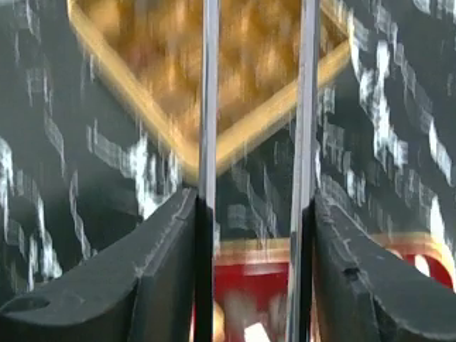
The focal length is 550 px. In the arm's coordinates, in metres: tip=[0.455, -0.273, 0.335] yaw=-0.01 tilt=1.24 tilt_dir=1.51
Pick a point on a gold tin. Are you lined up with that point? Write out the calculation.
Gold tin: pixel (134, 9)
Spot straight below the gripper: (198, 300)
Offset right in the picture: about -0.069 m
Offset up in the picture: about 0.240 m
Picture right, in the arm's axes = (cos(yaw), sin(yaw)) = (cos(-0.01), sin(-0.01)) = (1.000, -0.010)
Picture up, in the arm's axes = (-sin(yaw), cos(yaw)) = (0.010, 1.000)
Move = offset right * picture right + offset up * picture up = -0.069 * (1.000, -0.010) + 0.240 * (0.010, 1.000) = (-0.067, 0.241) m
New position = tip + move = (0.455, -0.273) + (-0.067, 0.241) = (0.388, -0.032) m
Length of the move = sqrt((-0.067)^2 + 0.241^2) = 0.250 m
Lined up (within 0.02 m)? 0.250 >= 0.02, so no
